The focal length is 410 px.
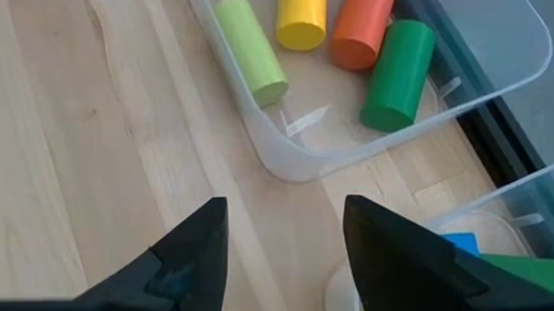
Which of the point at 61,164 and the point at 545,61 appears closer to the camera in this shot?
the point at 545,61

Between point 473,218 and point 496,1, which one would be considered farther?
point 473,218

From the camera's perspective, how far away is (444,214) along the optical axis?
24.6 centimetres

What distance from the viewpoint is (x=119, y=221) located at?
0.738 feet

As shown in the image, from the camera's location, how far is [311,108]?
25.8cm

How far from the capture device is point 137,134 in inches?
9.50

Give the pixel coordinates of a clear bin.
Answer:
[471,76]

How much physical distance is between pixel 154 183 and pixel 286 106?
0.303 ft

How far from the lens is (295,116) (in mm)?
255

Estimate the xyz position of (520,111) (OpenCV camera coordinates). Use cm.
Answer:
(14.5, -2.6, 25.5)

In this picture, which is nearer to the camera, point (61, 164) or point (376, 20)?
point (61, 164)

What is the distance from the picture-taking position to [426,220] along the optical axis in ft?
0.813

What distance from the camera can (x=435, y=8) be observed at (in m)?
0.262

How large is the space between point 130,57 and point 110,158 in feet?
0.224

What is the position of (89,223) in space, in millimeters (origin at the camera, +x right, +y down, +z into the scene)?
(-106, 38, 222)

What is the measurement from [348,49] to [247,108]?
3.11 inches

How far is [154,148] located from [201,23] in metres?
0.089

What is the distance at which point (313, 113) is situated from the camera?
257 millimetres
